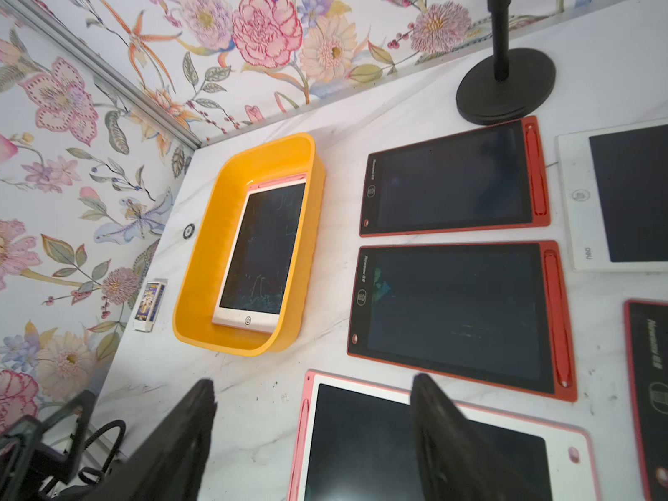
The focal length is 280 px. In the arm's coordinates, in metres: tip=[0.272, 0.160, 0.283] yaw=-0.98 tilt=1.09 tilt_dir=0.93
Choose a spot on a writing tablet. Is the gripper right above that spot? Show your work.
Writing tablet: at (355, 444)
Spot straight below the gripper: (447, 411)
Error right in the image ~ -0.106 m
Error up in the image ~ -0.030 m
Image right, in the arm's axes = (cos(yaw), sin(yaw)) = (cos(-0.98), sin(-0.98)) = (0.557, -0.830)
Image up, in the arm's axes = (-sin(yaw), cos(yaw)) = (0.830, 0.557)
Move = error right * image right + error up * image up = -0.106 * (0.557, -0.830) + (-0.030) * (0.830, 0.557) = (-0.084, 0.071) m
Target = tip + move = (0.272, 0.160) + (-0.084, 0.071) = (0.188, 0.231) m
Distance to move = sqrt((-0.084)**2 + 0.071**2) = 0.110 m
Lined up (within 0.02 m)? 0.110 >= 0.02, so no
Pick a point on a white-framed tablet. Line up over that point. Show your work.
White-framed tablet: at (637, 171)
Spot straight below the gripper: (447, 411)
Error right in the image ~ 0.224 m
Error up in the image ~ 0.196 m
Image right, in the arm's axes = (cos(yaw), sin(yaw)) = (cos(-0.98), sin(-0.98)) = (0.557, -0.830)
Image up, in the arm's axes = (-sin(yaw), cos(yaw)) = (0.830, 0.557)
Move = error right * image right + error up * image up = 0.224 * (0.557, -0.830) + 0.196 * (0.830, 0.557) = (0.287, -0.077) m
Target = tip + move = (0.272, 0.160) + (0.287, -0.077) = (0.559, 0.083) m
Distance to move = sqrt(0.287**2 + (-0.077)**2) = 0.297 m
Lined up before the move (within 0.02 m)? 0.297 >= 0.02, so no
